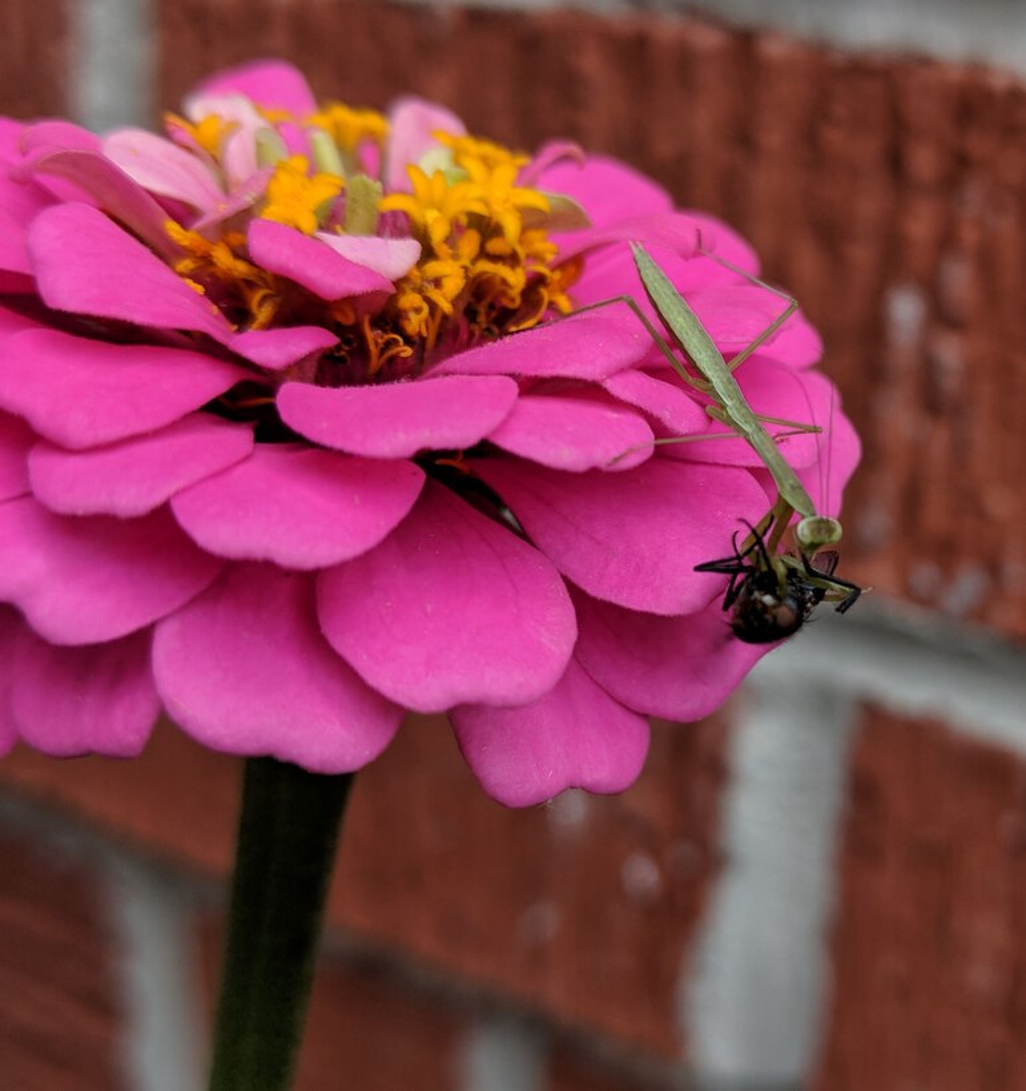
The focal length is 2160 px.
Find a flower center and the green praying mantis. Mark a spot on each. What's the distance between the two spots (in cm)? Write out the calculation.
Flower center: at (343, 196), depth ≈ 20.3 cm
Green praying mantis: at (759, 562), depth ≈ 18.4 cm
Offset across the image ≈ 5.0 cm
Depth offset = 20.3 - 18.4 = 1.9 cm
Distance = √(offset across the image² + depth offset²) = √(5.0² + 1.9²) = 5.3 cm
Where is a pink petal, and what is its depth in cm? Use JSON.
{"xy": [631, 524], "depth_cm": 17.7}
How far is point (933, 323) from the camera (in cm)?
29.0
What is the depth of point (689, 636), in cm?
18.3
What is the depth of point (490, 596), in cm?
17.1
